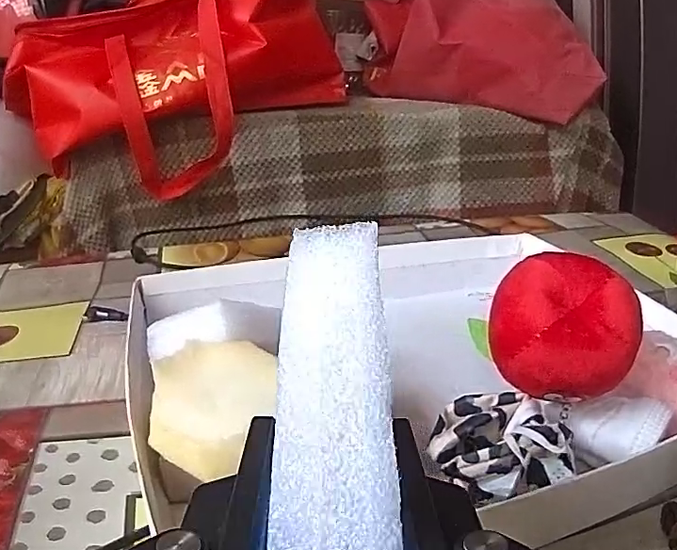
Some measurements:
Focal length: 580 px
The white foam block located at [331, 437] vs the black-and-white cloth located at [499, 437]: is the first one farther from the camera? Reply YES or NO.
NO

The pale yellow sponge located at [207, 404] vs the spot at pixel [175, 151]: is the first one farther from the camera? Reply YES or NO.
NO

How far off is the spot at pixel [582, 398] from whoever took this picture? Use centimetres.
23.4 cm or so.

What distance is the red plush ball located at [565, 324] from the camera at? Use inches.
The camera is 8.3 in from the red plush ball located at [565, 324].

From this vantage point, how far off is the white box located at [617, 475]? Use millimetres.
It's roughly 195 mm from the lens.

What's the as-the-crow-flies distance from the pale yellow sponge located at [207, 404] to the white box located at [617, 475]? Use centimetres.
Approximately 15.8 cm.

